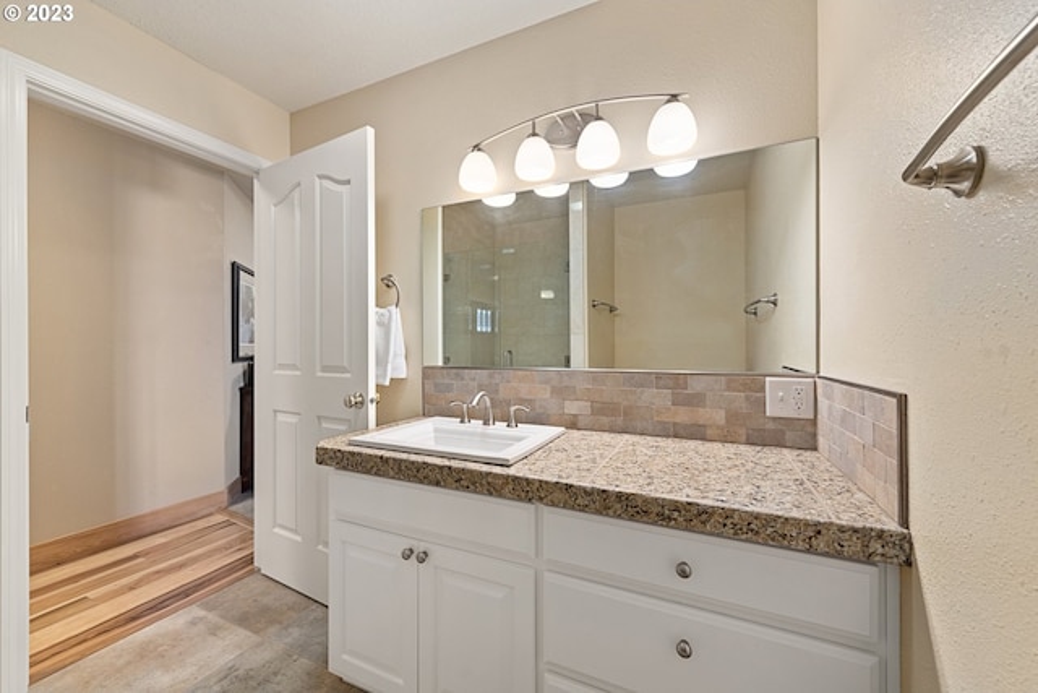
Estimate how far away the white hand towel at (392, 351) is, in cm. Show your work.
Edges: (386, 307), (388, 385)
Actual span ≈ 35.9 cm
Apparent span = sqrt((388 - 386)^2 + (385 - 307)^2) = 78 px
Focal length ≈ 430 px
Distance from the camera = focal length * actual span / apparent span = 430 * 35.9 / 78 = 197.9 cm
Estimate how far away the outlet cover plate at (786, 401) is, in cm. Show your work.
Edges: (765, 398), (814, 398)
Actual span ≈ 15.3 cm
Apparent span = 814 - 765 = 49 px
Distance from the camera = focal length * actual span / apparent span = 430 * 15.3 / 49 = 134.3 cm
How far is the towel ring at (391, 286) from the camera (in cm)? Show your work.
Edges: (381, 276), (399, 308)
Actual span ≈ 17.4 cm
Apparent span = sqrt((399 - 381)^2 + (308 - 276)^2) = 37 px
Distance from the camera = focal length * actual span / apparent span = 430 * 17.4 / 37 = 202.2 cm
